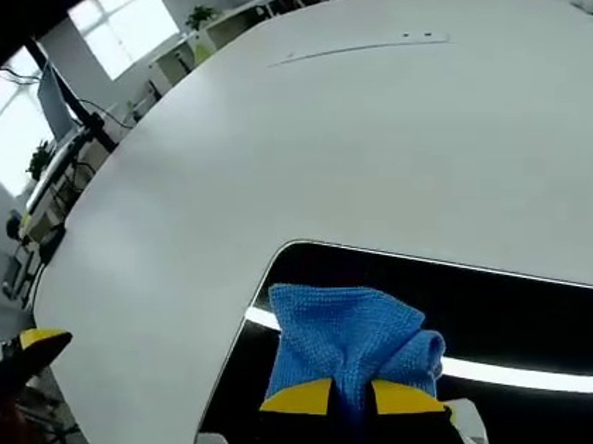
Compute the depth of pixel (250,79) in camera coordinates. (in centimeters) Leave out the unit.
46.1
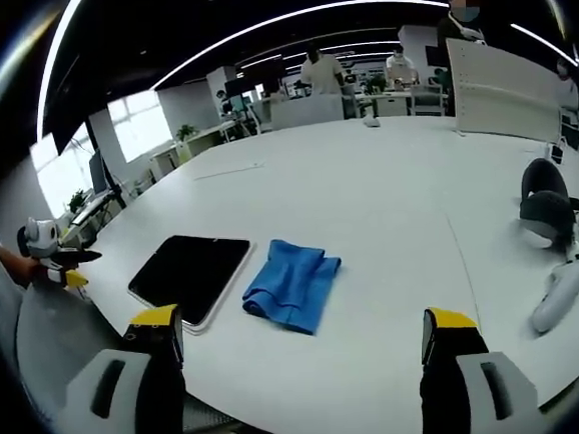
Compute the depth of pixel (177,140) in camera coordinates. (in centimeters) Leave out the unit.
417.2
